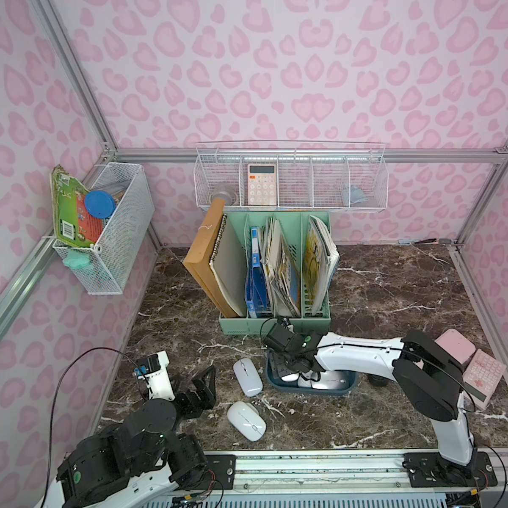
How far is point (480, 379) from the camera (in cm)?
87.3
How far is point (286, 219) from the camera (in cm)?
94.9
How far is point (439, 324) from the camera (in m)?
1.006
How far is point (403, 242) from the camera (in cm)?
124.7
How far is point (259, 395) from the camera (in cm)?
86.8
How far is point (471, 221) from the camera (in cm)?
116.1
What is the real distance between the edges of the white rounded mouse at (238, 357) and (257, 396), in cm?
12.1
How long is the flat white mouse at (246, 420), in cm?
12.5
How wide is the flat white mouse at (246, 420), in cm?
7.6
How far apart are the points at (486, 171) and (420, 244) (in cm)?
32.9
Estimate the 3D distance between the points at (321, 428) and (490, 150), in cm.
94.9
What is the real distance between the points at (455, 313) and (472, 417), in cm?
32.3
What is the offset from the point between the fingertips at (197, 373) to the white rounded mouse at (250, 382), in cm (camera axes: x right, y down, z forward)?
9.1, 8.7, 18.8
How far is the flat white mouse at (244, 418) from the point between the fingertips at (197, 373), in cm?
20.3
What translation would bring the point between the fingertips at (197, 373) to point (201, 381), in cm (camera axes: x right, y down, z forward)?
3.6, -1.6, -9.6
